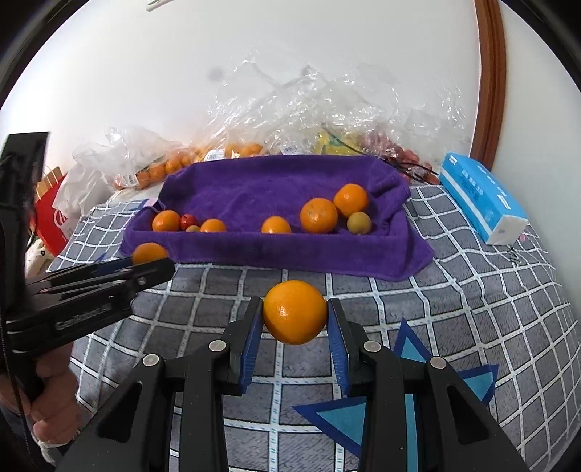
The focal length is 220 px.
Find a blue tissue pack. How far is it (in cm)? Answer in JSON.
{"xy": [479, 197], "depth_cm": 22.3}
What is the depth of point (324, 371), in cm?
14.7
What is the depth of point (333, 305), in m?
0.108
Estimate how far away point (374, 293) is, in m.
0.194
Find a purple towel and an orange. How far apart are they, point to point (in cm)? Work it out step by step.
Purple towel: pixel (240, 192), depth ≈ 33.4 cm
Orange: pixel (293, 308), depth ≈ 10.4 cm
Difference in the image plane ≈ 14.1 cm
Depth difference = 33.4 − 10.4 = 23.0 cm
Distance = √(difference in the image plane² + depth difference²) = √(14.1² + 23.0²) = 27.0 cm
